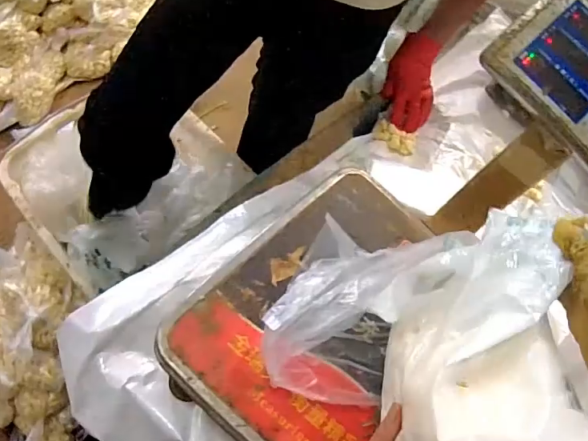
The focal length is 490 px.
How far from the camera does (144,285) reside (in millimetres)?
531

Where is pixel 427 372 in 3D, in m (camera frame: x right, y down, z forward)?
(0.092, 0.104, 0.320)

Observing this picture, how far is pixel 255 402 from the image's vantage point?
433 millimetres

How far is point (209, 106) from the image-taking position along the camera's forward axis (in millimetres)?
1695

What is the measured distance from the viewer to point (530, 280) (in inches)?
13.16

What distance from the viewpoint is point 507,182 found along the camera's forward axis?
0.571 m

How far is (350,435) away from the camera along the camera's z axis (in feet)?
1.424

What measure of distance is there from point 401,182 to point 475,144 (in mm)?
224

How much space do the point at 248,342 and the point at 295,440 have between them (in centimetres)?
10.5

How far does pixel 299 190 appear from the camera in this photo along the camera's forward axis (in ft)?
2.127

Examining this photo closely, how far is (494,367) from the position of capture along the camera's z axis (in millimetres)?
311

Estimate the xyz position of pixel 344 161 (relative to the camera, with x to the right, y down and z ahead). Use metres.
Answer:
(0.072, -0.087, 0.719)

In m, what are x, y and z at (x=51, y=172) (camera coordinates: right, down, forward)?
(-0.530, -0.128, 0.992)

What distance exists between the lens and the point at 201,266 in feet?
1.854
